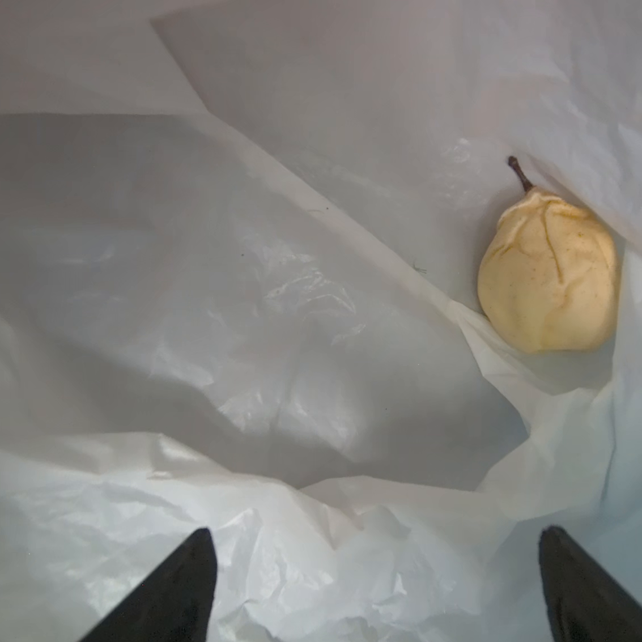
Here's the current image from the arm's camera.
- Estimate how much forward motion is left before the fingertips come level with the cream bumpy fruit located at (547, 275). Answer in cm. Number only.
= 12.6
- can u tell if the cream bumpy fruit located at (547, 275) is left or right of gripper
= right
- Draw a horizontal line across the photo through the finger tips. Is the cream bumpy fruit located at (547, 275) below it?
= no
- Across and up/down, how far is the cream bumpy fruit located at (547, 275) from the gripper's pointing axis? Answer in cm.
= 9.0 to the right, then 2.2 up
